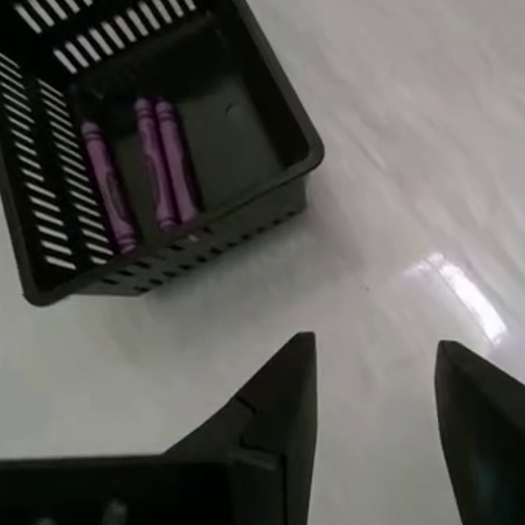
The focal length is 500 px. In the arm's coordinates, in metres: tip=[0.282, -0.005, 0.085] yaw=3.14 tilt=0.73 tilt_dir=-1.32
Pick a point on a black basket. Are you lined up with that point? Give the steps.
Black basket: pixel (142, 143)
Spot straight below the gripper: (408, 398)
Offset right in the image: about -0.119 m
Offset up in the image: about 0.120 m
Image right, in the arm's axes = (cos(yaw), sin(yaw)) = (cos(3.14), sin(3.14)) = (-1.000, 0.002)
Image up, in the arm's axes = (-sin(yaw), cos(yaw)) = (-0.002, -1.000)
Move = offset right * image right + offset up * image up = -0.119 * (-1.000, 0.002) + 0.120 * (-0.002, -1.000) = (0.119, -0.120) m
Goal = tip + move = (0.282, -0.005) + (0.119, -0.120) = (0.401, -0.125) m
Length of the move = sqrt(0.119^2 + (-0.120)^2) = 0.169 m
Lined up (within 0.02 m)? 0.169 >= 0.02, so no
